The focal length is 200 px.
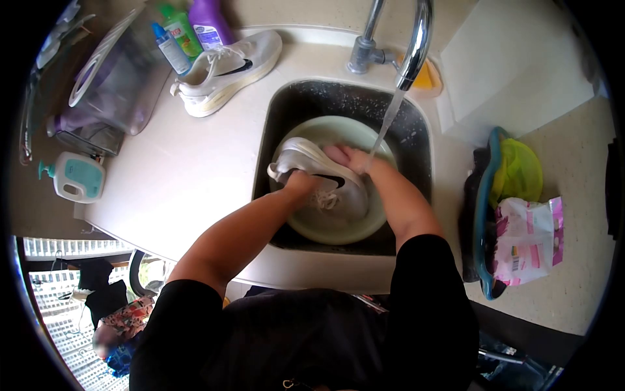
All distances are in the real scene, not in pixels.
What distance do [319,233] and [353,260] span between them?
0.139 m

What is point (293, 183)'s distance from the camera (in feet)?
1.261

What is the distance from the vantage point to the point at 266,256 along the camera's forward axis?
1.171ft

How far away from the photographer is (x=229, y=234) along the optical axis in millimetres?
260

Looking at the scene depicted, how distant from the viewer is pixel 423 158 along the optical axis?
0.446m

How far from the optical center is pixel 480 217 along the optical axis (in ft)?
0.921

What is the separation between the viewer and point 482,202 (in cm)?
28.2

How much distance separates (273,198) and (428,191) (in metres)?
0.345

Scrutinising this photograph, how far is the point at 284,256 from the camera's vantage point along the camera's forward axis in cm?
35.7

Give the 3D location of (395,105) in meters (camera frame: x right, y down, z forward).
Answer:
(0.105, -0.109, 0.232)

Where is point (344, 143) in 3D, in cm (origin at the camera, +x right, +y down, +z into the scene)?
(8.2, -13.0, 56.2)

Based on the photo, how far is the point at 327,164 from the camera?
460 mm

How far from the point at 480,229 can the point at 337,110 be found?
18.92 inches

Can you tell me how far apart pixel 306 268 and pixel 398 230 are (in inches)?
7.09

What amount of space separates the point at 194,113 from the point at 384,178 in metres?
0.430

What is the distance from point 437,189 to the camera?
38.7cm

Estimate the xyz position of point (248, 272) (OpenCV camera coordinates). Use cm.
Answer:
(-12.9, 16.1, 34.8)

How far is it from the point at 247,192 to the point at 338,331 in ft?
0.941
